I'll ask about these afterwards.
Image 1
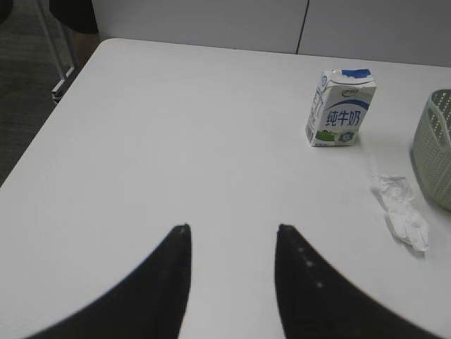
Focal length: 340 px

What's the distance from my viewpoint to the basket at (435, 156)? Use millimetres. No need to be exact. 425
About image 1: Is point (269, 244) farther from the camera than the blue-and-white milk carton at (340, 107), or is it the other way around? blue-and-white milk carton at (340, 107)
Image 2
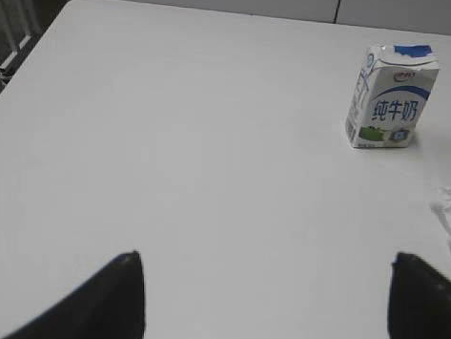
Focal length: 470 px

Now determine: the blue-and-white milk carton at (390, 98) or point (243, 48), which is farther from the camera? point (243, 48)
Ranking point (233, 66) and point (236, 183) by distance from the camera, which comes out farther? point (233, 66)
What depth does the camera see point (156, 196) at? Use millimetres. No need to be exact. 457
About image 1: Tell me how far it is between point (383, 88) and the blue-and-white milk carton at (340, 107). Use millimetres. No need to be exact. 222
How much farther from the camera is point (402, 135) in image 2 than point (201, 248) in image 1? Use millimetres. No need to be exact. 106
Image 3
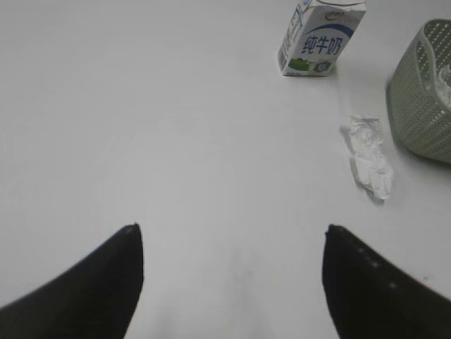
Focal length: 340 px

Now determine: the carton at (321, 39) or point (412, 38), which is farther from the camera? point (412, 38)
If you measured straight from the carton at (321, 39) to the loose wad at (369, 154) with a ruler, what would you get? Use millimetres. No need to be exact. 144
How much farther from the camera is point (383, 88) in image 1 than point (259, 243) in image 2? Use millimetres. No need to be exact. 212
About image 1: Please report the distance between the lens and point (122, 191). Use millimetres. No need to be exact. 442
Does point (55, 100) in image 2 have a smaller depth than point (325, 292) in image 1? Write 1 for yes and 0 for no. 0
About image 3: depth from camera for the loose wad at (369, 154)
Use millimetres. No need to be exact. 396
